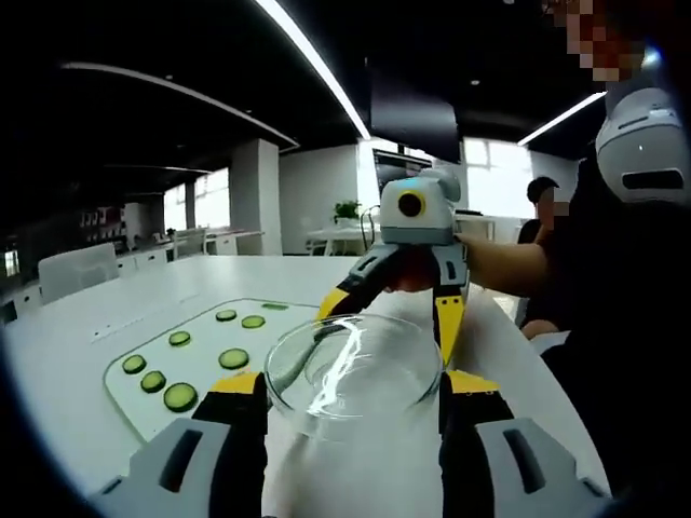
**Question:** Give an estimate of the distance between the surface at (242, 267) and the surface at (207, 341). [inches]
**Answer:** It's about 19 inches.

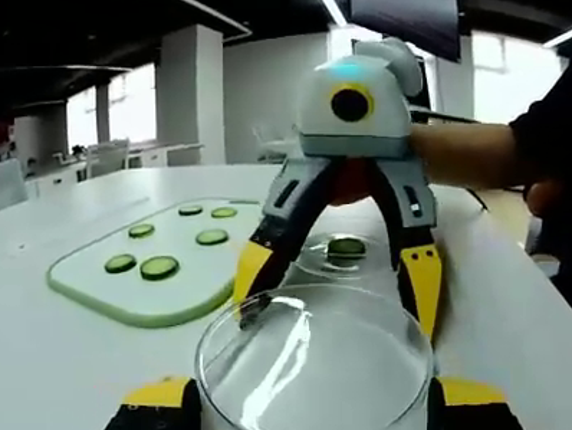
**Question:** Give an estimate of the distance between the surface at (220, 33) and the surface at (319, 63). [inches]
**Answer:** It's about 69 inches.

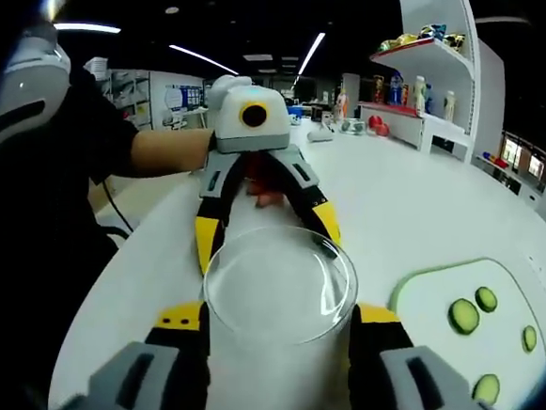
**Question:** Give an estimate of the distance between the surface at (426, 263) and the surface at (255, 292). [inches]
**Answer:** It's about 6 inches.

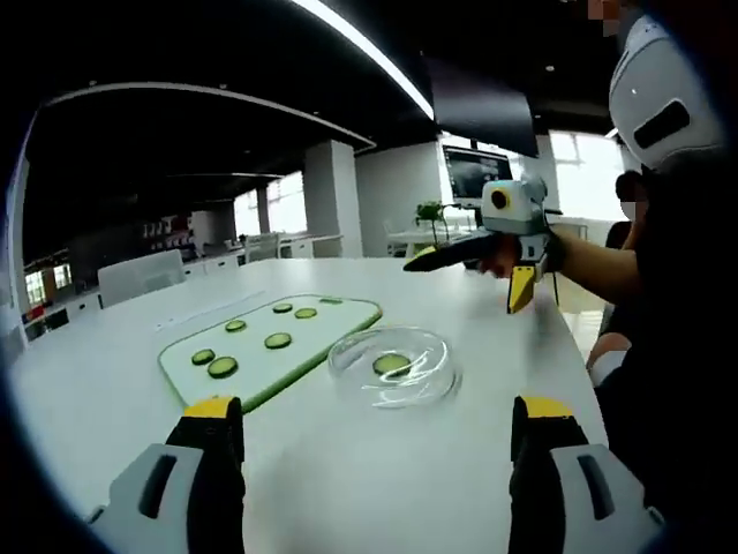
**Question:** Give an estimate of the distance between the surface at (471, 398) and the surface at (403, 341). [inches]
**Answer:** It's about 4 inches.

